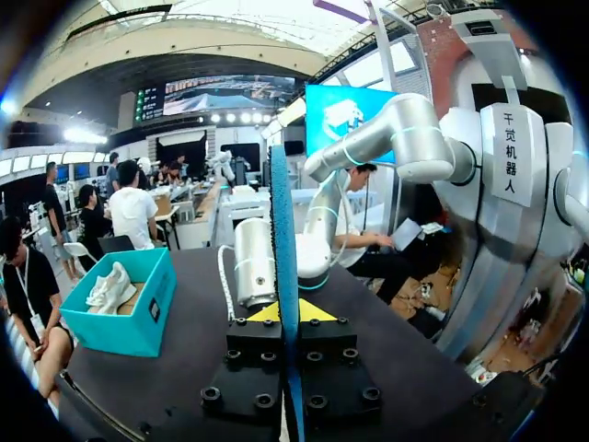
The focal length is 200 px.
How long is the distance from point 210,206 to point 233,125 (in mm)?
4426

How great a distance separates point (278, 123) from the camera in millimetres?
6006

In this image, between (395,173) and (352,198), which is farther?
(352,198)

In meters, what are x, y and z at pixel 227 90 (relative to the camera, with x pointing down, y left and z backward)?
(-4.573, 2.214, -5.200)

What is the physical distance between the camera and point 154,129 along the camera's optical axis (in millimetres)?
4982

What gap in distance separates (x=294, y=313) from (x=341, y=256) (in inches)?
48.59

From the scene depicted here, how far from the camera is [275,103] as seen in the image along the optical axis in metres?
5.778

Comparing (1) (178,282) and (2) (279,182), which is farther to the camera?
(1) (178,282)

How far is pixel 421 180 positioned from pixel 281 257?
37.1 centimetres

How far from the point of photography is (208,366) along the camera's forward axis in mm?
313

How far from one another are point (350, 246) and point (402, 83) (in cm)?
256.5

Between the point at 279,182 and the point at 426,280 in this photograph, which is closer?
the point at 279,182

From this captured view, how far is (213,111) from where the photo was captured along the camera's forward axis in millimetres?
5546

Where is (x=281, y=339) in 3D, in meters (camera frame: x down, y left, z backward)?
(0.049, 0.005, -0.074)

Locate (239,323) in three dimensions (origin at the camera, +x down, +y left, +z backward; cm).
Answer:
(4.6, 2.5, -8.1)

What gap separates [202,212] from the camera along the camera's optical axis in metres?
2.715

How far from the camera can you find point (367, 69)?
235.7cm

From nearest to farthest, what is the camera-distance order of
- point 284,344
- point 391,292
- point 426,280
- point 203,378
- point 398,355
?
point 284,344, point 203,378, point 398,355, point 391,292, point 426,280

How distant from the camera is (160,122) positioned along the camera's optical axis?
4985 millimetres

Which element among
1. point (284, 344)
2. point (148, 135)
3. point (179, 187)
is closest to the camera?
point (284, 344)

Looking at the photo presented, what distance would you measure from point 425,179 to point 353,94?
137.9 centimetres

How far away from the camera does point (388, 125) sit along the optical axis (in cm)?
33.4

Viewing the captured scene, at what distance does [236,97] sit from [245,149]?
196.3 centimetres
